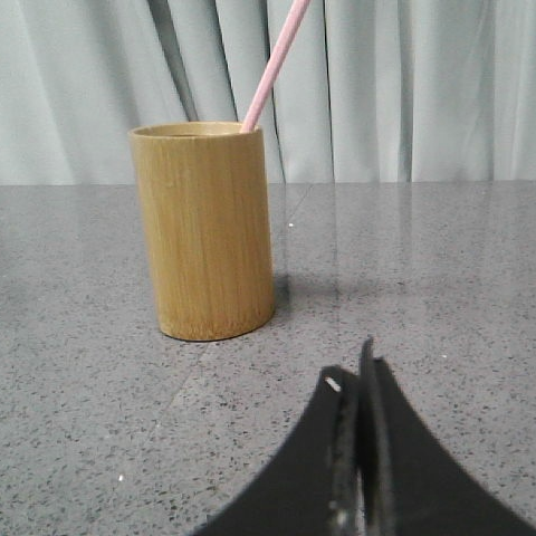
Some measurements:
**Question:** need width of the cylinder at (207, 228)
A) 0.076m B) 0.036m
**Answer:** A

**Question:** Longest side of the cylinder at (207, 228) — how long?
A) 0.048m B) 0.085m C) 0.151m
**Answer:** C

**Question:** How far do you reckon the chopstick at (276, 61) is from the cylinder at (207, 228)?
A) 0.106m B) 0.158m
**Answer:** A

